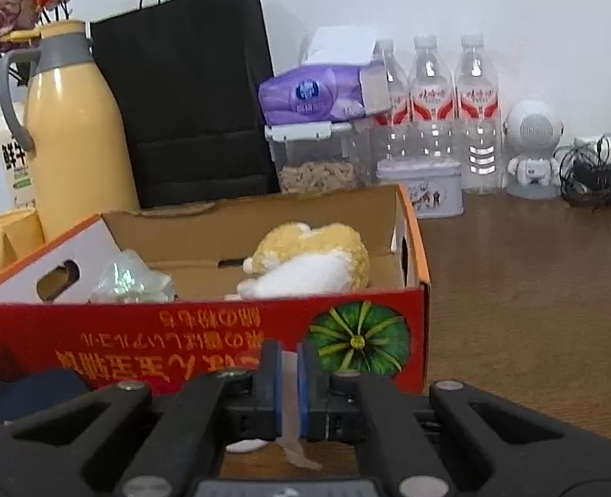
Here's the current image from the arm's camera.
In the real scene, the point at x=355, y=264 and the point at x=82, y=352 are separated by twenty-one centimetres, point to point.
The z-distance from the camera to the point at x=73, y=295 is forty-one centimetres.
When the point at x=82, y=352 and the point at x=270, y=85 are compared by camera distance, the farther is the point at x=270, y=85.
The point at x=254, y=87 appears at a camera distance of fifty-eight centimetres.
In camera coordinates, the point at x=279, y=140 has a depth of fifty-seven centimetres.
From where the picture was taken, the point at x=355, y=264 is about thirty-five centimetres away.
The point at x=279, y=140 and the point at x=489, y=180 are thirty centimetres apart.
